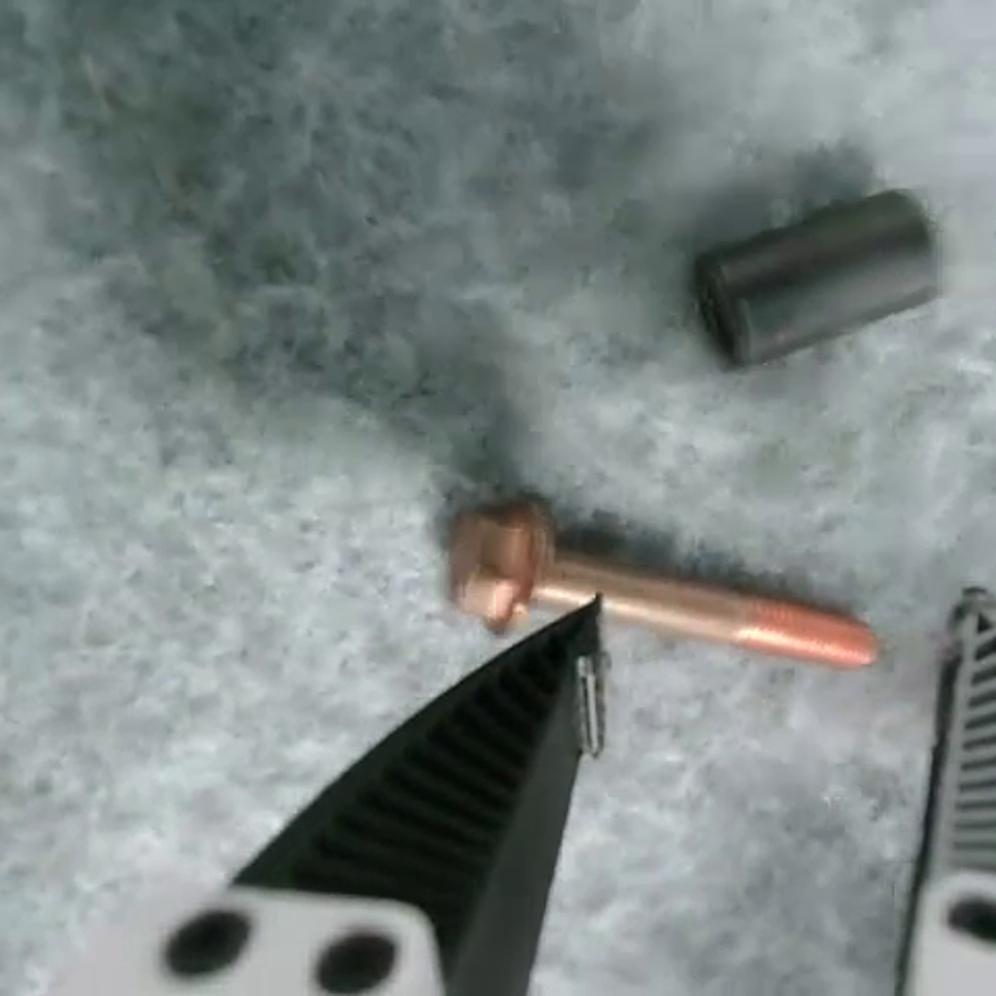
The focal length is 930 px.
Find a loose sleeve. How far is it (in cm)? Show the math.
Position in the image: (816, 277)
Opposite edges: (704, 317), (935, 234)
Apparent size = √((935 - 704)² + (317 - 234)²) = 245 px
True size ≈ 3.6 cm
Depth = focal length × true size / apparent size = 930 × 3.6 / 245 = 13.7 cm
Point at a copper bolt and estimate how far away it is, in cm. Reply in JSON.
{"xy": [660, 602], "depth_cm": 14.6}
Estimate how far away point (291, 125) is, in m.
0.121
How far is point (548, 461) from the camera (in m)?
0.141
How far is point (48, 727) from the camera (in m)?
0.129
